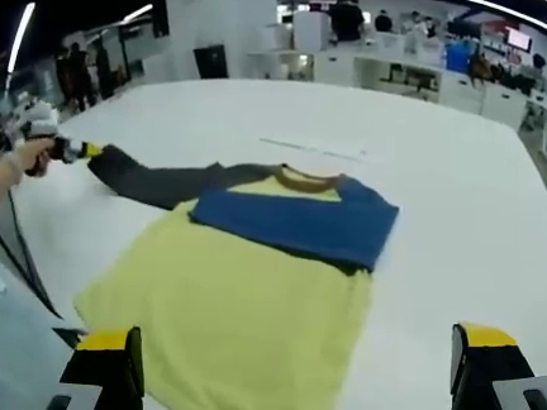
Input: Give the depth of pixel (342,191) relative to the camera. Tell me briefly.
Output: From the viewpoint of this photo, pixel (342,191) is 43.8 centimetres away.
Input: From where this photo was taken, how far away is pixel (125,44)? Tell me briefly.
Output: From the lens, pixel (125,44) is about 466.9 centimetres away.
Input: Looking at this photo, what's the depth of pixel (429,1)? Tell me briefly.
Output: The distance from the camera to pixel (429,1) is 398.6 centimetres.
